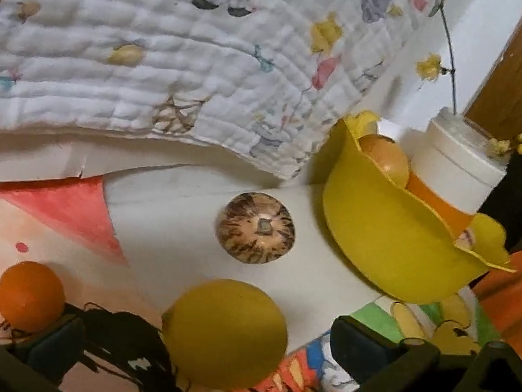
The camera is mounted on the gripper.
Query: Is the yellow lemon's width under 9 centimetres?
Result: yes
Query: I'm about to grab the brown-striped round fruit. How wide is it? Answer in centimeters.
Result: around 5.2 centimetres
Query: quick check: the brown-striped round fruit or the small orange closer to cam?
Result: the small orange
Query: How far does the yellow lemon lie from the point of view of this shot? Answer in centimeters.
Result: around 16.8 centimetres
